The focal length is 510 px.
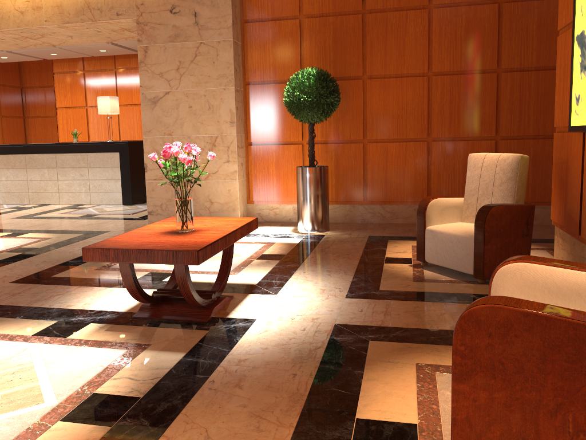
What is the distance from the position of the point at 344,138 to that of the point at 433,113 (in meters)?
1.14

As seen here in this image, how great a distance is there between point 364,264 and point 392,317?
4.42 feet

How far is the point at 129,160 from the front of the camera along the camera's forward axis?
29.5 ft

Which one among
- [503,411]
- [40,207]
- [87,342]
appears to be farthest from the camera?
[40,207]

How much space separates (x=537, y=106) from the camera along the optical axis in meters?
6.03

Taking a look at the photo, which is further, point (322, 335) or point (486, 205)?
point (486, 205)

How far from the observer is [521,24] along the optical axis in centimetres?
596

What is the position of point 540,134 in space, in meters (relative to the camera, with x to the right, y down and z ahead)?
(2.96, -0.77, 6.06)

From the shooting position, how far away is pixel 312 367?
8.29 ft

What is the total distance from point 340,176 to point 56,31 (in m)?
4.57

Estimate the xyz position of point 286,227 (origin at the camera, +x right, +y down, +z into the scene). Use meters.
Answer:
(-0.08, 0.36, 6.47)

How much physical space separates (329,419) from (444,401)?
0.52 metres

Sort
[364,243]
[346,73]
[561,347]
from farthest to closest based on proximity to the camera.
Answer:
[346,73] → [364,243] → [561,347]

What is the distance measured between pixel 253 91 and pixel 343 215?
2.04 meters

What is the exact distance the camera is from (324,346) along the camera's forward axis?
109 inches

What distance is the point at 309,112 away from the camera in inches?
230

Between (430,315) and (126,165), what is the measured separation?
7.07 metres

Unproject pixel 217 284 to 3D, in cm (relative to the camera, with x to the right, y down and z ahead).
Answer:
(-53, 60, 360)

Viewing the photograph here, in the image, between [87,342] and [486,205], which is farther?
[486,205]

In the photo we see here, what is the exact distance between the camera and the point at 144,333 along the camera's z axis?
3.03 m

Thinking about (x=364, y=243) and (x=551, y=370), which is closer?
(x=551, y=370)

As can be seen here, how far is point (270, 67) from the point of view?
263 inches

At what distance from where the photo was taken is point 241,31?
671 centimetres
